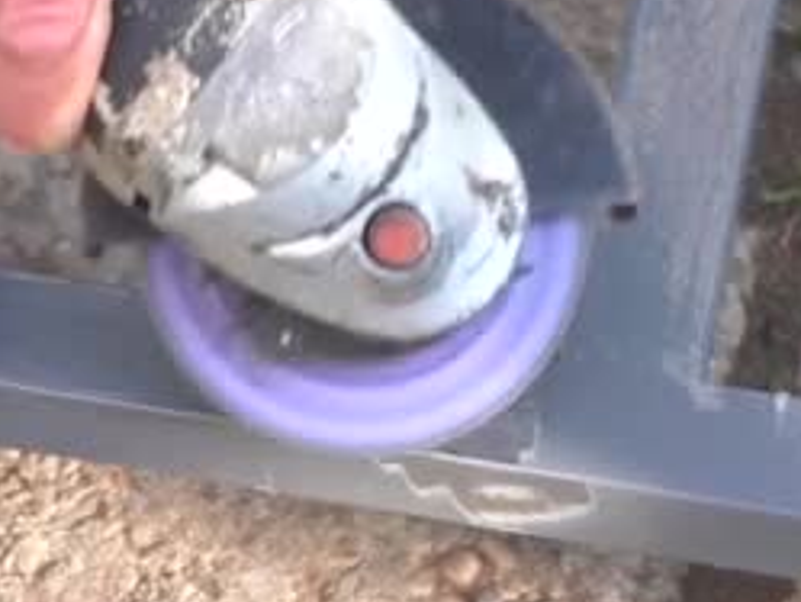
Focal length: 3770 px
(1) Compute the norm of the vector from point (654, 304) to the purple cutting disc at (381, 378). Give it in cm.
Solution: 10.5 centimeters
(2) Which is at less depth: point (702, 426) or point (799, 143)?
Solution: point (702, 426)
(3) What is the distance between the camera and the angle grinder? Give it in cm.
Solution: 93.7 centimeters
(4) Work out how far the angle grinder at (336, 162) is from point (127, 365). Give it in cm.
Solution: 17.7 centimeters
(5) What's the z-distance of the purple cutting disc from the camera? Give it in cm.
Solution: 103.8 centimeters
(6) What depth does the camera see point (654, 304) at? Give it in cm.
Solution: 110.8 centimeters
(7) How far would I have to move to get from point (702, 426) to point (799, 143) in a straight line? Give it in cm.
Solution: 23.8 centimeters
